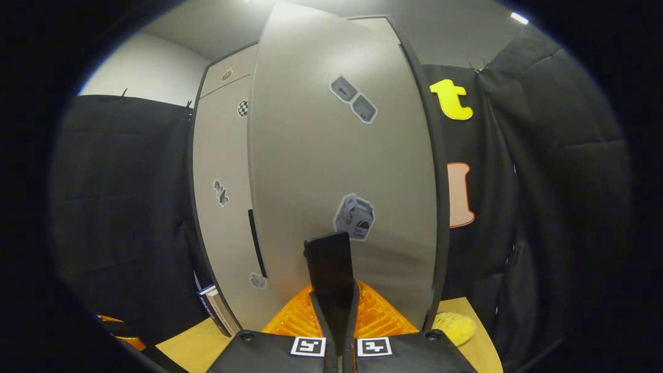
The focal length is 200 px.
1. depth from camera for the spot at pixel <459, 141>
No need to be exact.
730 mm.
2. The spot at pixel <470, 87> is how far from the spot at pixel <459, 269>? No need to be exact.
1058 mm.
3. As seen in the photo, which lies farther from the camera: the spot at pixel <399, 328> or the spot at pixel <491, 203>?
The spot at pixel <491, 203>.
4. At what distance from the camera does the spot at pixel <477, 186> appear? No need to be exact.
697 mm.
